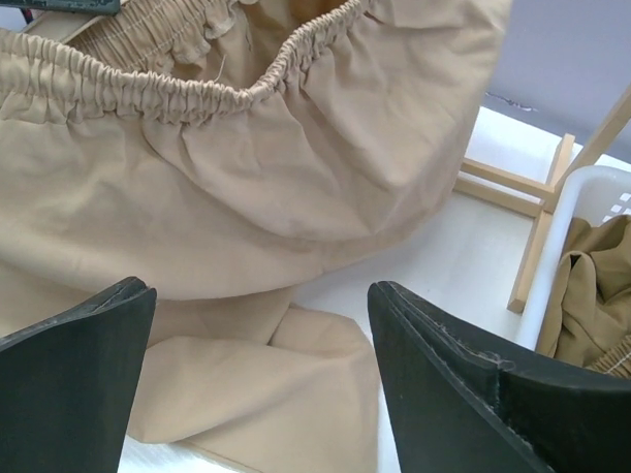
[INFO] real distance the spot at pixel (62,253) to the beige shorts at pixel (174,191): 6.6 centimeters
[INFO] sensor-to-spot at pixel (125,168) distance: 21.6 centimeters
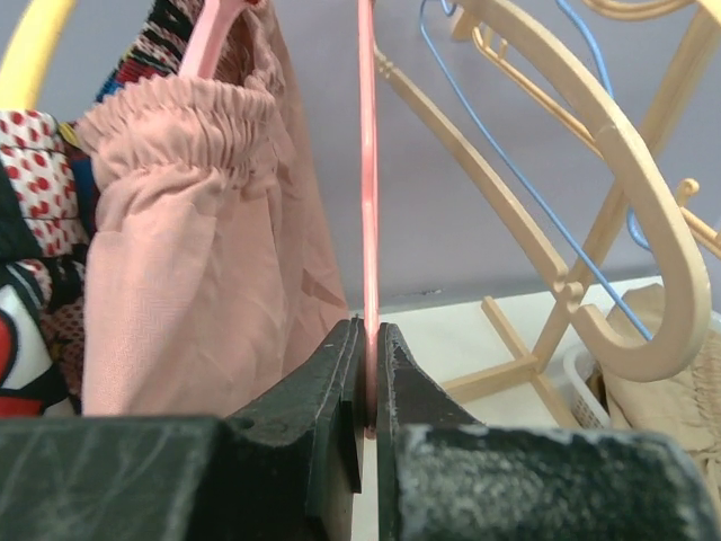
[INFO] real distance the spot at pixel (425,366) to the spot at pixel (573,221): 31.3 centimeters
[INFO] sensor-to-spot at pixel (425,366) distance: 67.7 centimeters
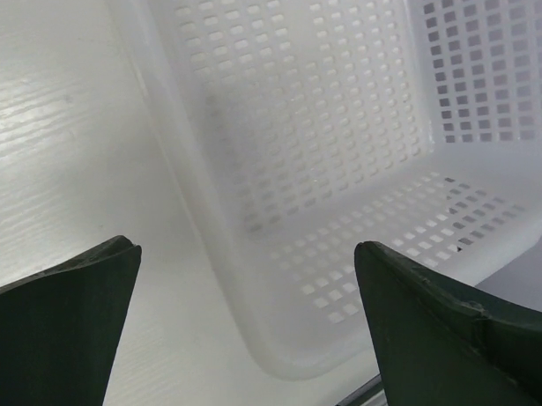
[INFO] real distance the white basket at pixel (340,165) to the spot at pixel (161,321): 18.4 centimeters
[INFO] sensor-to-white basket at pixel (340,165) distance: 31.6 centimeters
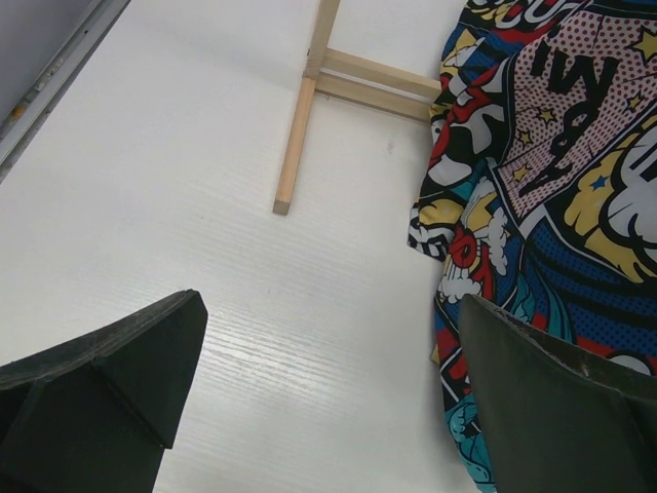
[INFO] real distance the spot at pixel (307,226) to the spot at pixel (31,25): 26.1 centimeters
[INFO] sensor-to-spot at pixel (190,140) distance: 35.9 centimeters
